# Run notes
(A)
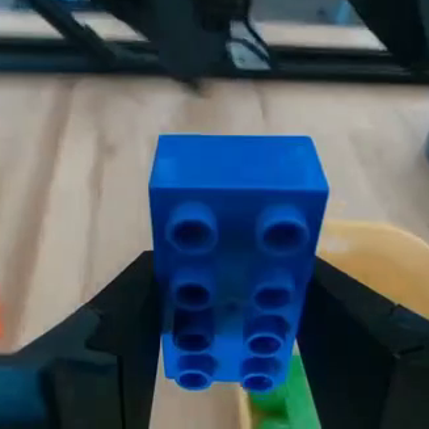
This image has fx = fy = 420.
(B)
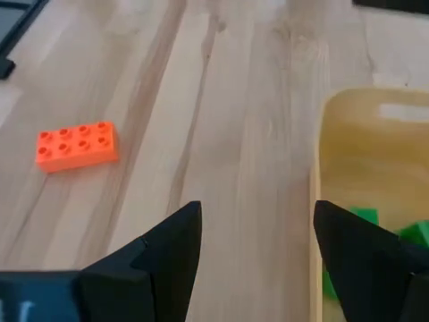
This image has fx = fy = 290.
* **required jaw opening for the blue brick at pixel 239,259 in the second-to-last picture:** 3.2 cm
